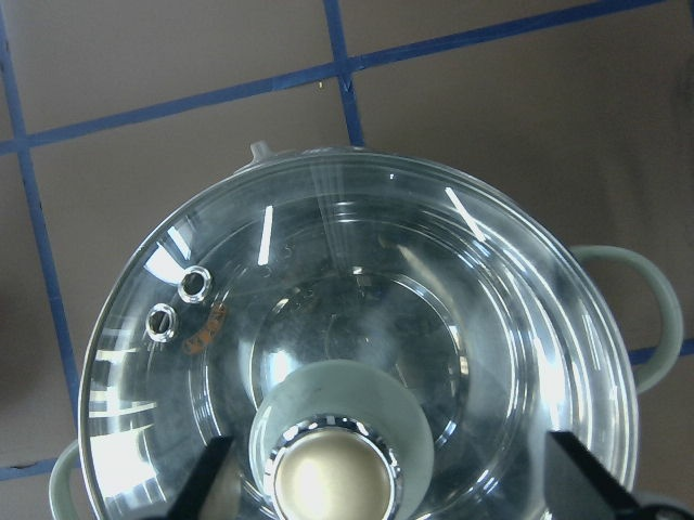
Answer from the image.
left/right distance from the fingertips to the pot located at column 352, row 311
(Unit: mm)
Left 11 mm.
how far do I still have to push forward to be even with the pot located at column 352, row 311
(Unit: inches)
5.5 in.
